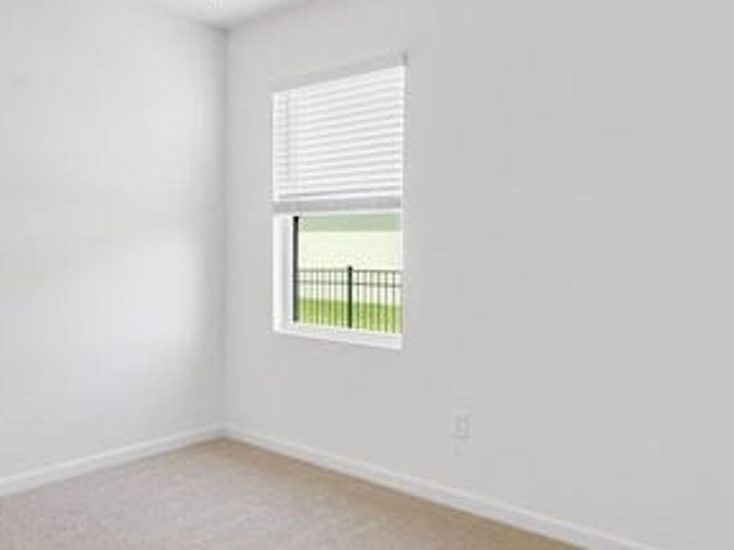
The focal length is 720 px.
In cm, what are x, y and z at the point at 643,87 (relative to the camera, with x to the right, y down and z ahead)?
(102, -72, 294)

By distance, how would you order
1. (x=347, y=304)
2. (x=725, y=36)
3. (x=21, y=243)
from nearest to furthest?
1. (x=725, y=36)
2. (x=21, y=243)
3. (x=347, y=304)

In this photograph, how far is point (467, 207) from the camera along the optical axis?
341cm

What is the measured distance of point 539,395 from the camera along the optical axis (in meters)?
3.25

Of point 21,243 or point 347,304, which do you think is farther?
point 347,304

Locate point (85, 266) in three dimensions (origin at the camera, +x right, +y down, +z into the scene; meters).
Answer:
(-1.49, -0.05, 3.62)

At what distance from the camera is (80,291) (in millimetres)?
3590

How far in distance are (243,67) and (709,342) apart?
112 inches

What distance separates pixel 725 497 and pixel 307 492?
1.72m

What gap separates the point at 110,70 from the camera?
12.1 feet

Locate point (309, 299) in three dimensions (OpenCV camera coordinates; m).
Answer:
(-0.36, 0.14, 4.20)

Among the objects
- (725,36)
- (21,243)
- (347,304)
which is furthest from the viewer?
(347,304)

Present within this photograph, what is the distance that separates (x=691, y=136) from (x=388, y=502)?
202 centimetres

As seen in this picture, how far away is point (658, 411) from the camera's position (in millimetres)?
2971

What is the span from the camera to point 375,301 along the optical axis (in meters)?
3.91

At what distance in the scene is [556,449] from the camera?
10.6 feet

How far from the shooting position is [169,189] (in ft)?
13.3

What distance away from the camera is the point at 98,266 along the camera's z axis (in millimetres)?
3679

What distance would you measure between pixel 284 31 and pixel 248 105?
488 millimetres

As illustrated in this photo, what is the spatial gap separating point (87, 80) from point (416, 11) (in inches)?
67.4

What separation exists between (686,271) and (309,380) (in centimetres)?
195

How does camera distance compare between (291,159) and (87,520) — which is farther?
(291,159)

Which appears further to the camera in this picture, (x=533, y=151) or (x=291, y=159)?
(x=291, y=159)
